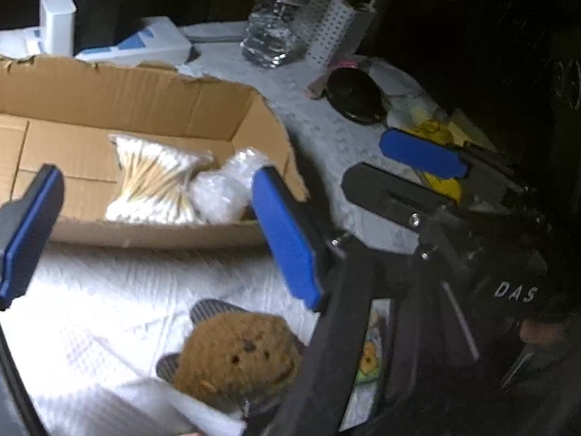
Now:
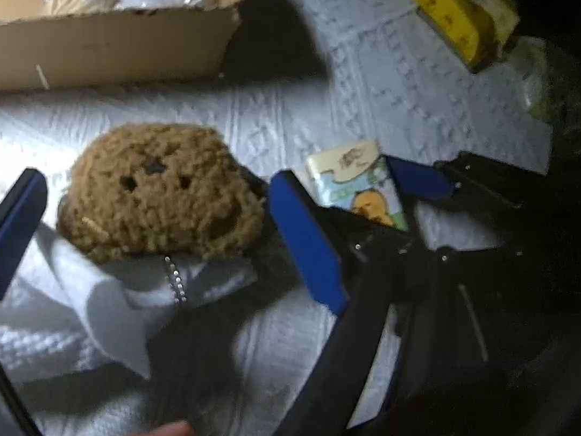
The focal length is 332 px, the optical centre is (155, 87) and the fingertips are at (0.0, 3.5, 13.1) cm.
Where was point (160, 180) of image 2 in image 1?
[253, 356]
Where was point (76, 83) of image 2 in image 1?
[150, 246]
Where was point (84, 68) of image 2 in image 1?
[163, 242]
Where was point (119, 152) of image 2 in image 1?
[229, 341]
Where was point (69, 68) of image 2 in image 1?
[151, 240]
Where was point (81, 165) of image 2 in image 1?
[198, 347]
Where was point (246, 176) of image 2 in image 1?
[297, 345]
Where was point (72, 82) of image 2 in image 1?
[148, 246]
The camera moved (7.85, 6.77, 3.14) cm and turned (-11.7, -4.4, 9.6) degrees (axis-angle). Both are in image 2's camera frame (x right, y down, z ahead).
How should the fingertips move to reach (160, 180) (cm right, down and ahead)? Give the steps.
Match in image 1: (253, 356)
Lens distortion: too large to triangulate
Estimated depth ≈ 10.9 cm
Right of the camera = (x - centre x) · depth / focal length = (160 - 155) · 10.9 / 332 = 0.2 cm
Down from the camera = (y - centre y) · depth / focal length = (180 - 87) · 10.9 / 332 = 3.1 cm
Offset = (right, down, depth) - fingertips = (0.2, 3.1, 10.9) - (0.0, 3.5, 13.1) = (0.2, -0.4, -2.2) cm
Would the fingertips close on that exact spot? yes
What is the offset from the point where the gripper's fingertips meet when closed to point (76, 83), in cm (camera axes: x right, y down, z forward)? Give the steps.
Match in image 1: (150, 246)
Lens distortion: noticeable, but triangulation still works here
With the camera's turn undone = (150, 246) rotated by (11.7, 4.4, -9.6) degrees = (194, 167)
Parallax in x = 194 - 76 = 118 px
Pixels from centre = 194 - 155 = 39 px
Depth = (focal length · move right - pixels from centre · move ahead) / parallax = (332 · 7.85 - 39 · 3.14) / 118 = (2606.2 - 122.46) / 118 = 2483.74 / 118 = 21.0 cm
Right of the camera ≈ -5.2 cm
Down from the camera ≈ -0.3 cm
Offset = (right, down, depth) - fingertips = (-5.2, -0.3, 21.0) - (0.0, 3.5, 13.1) = (-5.2, -3.8, 7.9) cm
Would the fingertips close on that exact spot? no
